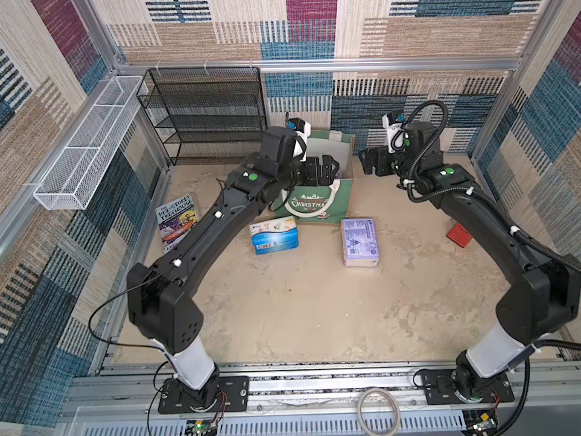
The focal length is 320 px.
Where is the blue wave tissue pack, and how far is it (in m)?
(276, 235), 0.922 m
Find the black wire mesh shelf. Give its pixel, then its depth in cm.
(193, 111), 111.0 cm
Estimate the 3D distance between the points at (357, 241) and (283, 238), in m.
0.215
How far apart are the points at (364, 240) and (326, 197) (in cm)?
17.0
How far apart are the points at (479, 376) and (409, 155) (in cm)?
45.8
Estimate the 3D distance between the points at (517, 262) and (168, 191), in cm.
107.2
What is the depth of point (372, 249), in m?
0.919
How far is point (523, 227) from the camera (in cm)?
100.9
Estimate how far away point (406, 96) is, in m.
1.079
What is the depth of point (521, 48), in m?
0.944
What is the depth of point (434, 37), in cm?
92.0
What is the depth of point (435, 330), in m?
0.841
